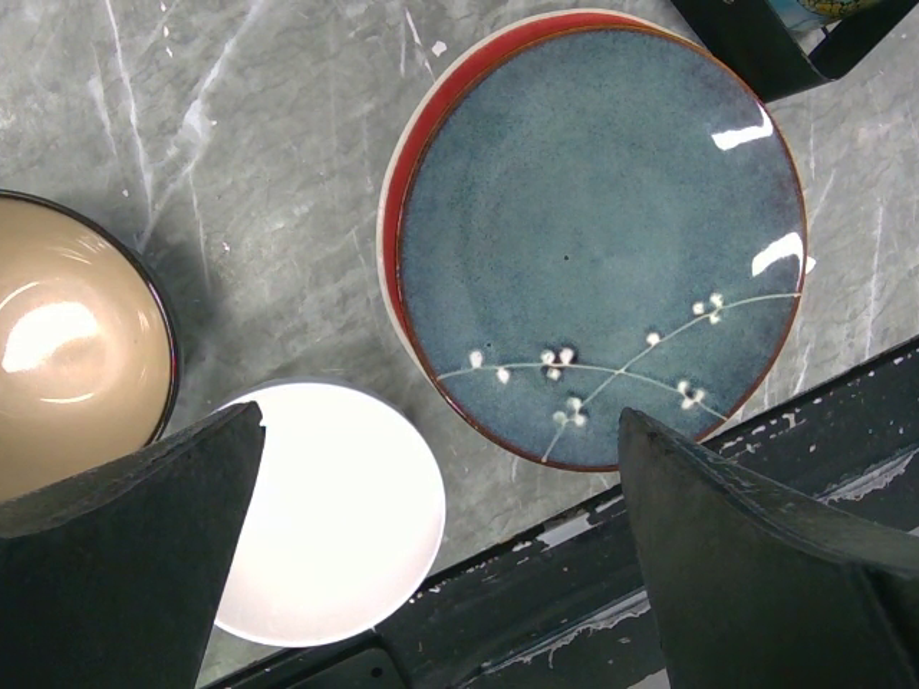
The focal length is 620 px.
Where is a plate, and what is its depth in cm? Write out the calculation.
Pixel: (592, 216)
Edges: (417, 110), (766, 372)
Span in the image = sqrt((766 - 417)**2 + (372 - 110)**2) = 436 px
True span ~ 22.1 cm
Distance = focal length * true span / span in the image = 620 * 22.1 / 436 = 31.4 cm
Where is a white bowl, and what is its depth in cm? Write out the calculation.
Pixel: (348, 510)
Edges: (324, 643), (343, 386)
Span in the image = sqrt((343 - 324)**2 + (643 - 386)**2) = 258 px
True span ~ 11.5 cm
Distance = focal length * true span / span in the image = 620 * 11.5 / 258 = 27.6 cm
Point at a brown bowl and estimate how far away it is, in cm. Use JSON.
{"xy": [17, 359], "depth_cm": 27.3}
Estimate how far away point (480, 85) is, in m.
0.274
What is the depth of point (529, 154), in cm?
29.7
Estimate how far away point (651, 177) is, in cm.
31.5
